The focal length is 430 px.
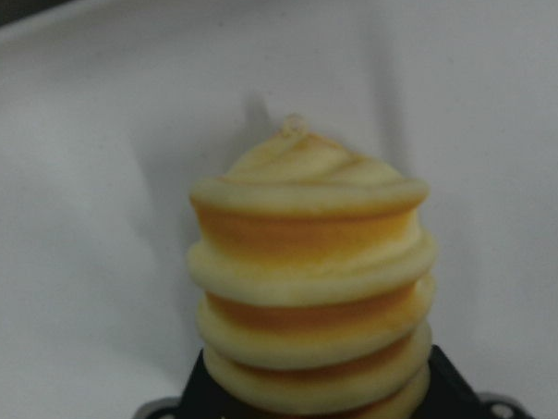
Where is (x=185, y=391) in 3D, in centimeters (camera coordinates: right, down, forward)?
(-2.7, 5.2, 12.3)

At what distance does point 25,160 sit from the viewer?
4.77 inches

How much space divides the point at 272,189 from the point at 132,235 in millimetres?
59

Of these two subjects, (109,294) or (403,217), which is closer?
(403,217)

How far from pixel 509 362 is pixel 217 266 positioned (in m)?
0.130

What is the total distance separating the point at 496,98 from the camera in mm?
119

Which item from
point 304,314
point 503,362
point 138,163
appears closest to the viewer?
point 304,314

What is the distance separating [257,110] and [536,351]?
5.52 inches

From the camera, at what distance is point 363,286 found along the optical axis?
0.097m

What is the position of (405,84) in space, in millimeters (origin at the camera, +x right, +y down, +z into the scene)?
(34, -34, 117)

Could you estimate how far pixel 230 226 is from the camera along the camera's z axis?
0.321 feet

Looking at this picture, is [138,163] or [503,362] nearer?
[138,163]

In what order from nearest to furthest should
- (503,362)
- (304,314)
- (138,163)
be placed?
(304,314) → (138,163) → (503,362)

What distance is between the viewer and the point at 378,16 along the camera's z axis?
109 mm

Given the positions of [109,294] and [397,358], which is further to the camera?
[109,294]

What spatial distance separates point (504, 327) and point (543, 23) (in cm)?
10.4

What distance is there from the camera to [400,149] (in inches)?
4.91

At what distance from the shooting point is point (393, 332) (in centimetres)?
10.3

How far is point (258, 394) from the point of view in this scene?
0.349 feet

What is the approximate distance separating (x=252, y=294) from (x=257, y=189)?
0.024m

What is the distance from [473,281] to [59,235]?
136mm

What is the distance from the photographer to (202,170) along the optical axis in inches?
4.92

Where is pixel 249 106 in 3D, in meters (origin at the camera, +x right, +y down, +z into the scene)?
(-0.008, -0.028, 0.117)
